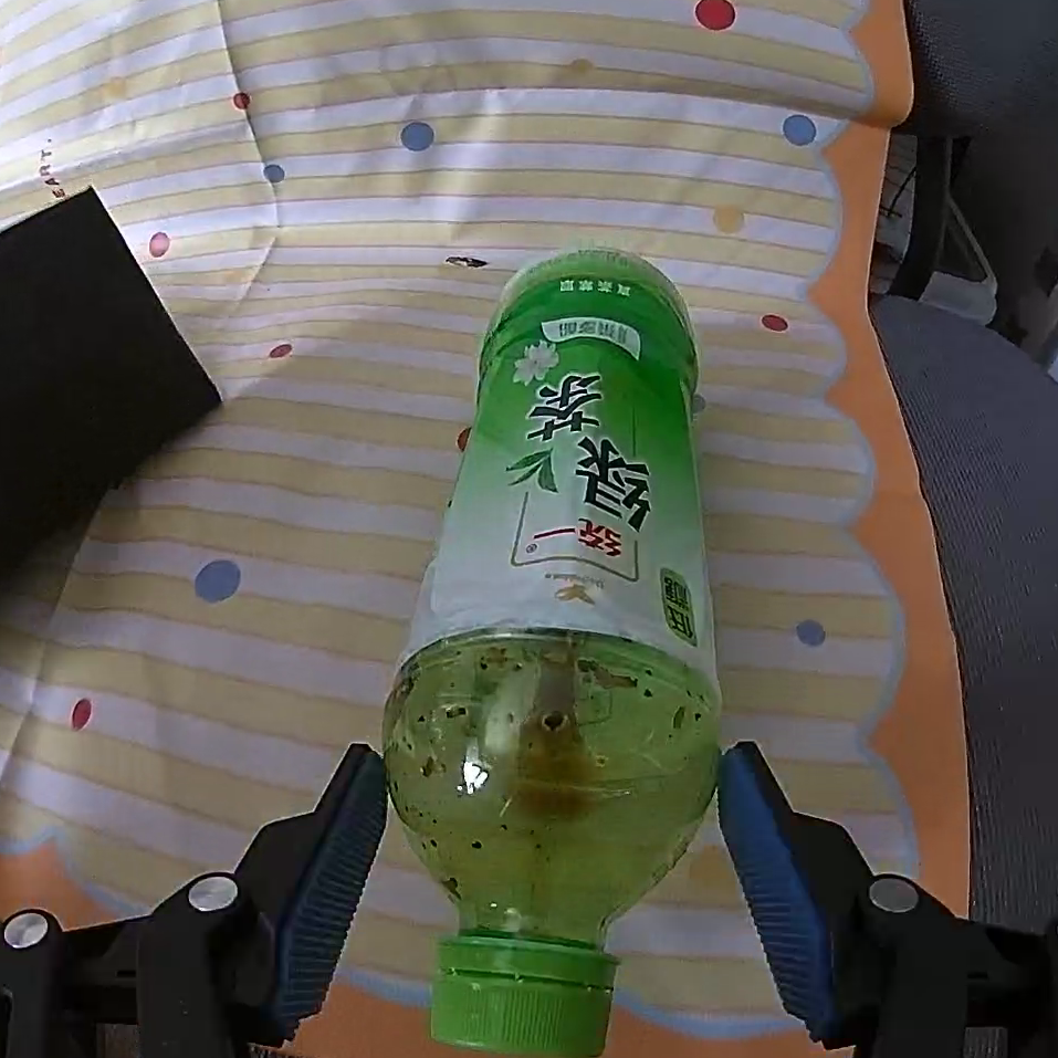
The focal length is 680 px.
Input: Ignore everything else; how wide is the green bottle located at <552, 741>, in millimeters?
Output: Around 56 mm.
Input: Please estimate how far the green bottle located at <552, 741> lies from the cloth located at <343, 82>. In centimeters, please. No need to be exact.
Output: Around 29 cm.
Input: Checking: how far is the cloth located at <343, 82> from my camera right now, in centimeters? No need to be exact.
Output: Around 23 cm.
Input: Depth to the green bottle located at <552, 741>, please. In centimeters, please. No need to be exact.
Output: Around 10 cm.
